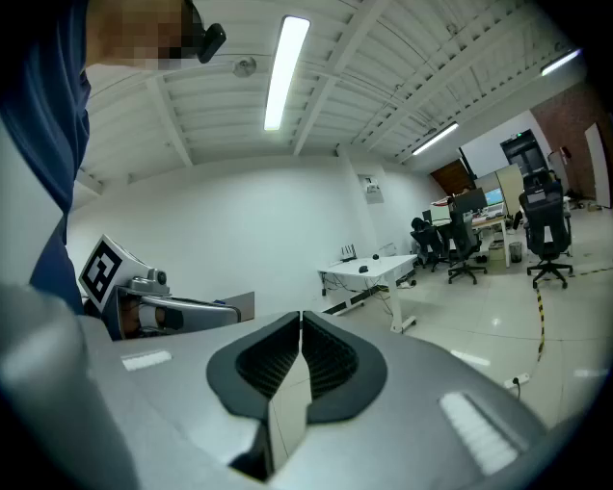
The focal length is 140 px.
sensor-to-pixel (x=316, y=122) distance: 1.8m
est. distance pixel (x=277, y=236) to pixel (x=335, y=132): 2.1m
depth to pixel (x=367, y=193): 2.4m
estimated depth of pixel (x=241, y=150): 1.9m
